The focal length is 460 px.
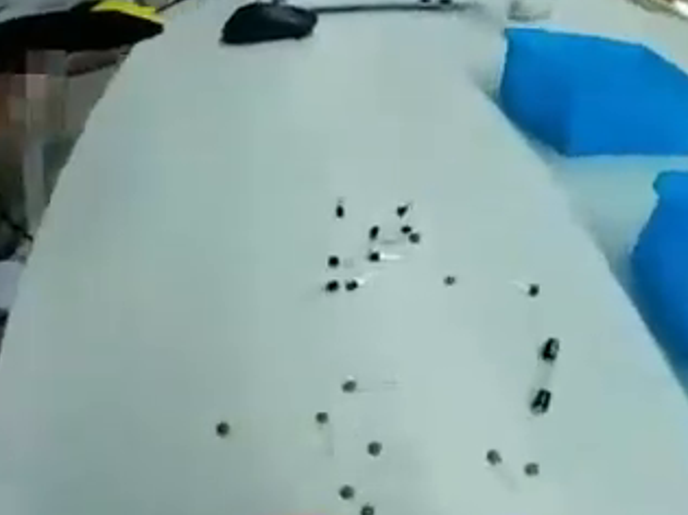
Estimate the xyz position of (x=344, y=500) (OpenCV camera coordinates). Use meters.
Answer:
(-0.002, 0.084, 0.144)

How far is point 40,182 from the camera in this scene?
610 millimetres

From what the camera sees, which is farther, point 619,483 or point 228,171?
point 228,171

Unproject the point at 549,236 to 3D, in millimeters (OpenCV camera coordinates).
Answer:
(109, -13, 229)

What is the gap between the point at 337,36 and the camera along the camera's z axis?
0.437 metres

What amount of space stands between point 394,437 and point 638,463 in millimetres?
101

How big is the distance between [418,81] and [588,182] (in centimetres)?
16.3

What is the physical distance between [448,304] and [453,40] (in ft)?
1.135

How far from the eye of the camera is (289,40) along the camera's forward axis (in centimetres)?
43.3

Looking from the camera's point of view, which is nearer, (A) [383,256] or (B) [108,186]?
(A) [383,256]

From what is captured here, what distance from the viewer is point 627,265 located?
21.5cm

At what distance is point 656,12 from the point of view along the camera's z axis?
714 millimetres

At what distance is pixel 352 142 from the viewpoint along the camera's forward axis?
291 mm

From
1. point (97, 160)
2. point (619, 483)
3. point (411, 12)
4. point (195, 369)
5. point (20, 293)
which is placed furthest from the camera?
point (411, 12)

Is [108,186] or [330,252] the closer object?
[330,252]

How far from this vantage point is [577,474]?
0.468 feet

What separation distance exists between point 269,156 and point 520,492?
0.234 m

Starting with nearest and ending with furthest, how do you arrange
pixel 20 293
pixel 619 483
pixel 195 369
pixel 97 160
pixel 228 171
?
pixel 619 483
pixel 195 369
pixel 20 293
pixel 228 171
pixel 97 160

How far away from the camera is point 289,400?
172mm

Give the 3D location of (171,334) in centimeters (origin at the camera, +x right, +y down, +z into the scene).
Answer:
(-7.8, 3.3, 19.5)

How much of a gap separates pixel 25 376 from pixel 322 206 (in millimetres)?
181

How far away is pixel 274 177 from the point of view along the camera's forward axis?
0.269m

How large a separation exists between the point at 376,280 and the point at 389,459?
0.279 feet
